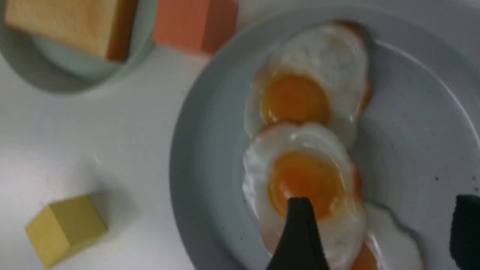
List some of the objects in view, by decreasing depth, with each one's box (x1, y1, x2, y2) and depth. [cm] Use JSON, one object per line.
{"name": "light green bowl", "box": [0, 0, 158, 94], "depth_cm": 28.3}
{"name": "yellow cube", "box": [26, 195, 107, 268], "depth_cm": 24.2}
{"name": "toast slice", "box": [5, 0, 138, 62], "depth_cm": 23.6}
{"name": "red block", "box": [153, 0, 238, 56], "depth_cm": 19.4}
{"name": "fried egg", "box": [243, 123, 367, 270], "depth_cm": 19.0}
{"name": "fried egg", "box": [244, 22, 371, 148], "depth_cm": 19.0}
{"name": "fried egg", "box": [350, 203, 424, 270], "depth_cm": 18.2}
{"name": "gray plate", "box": [170, 1, 480, 270], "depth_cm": 18.1}

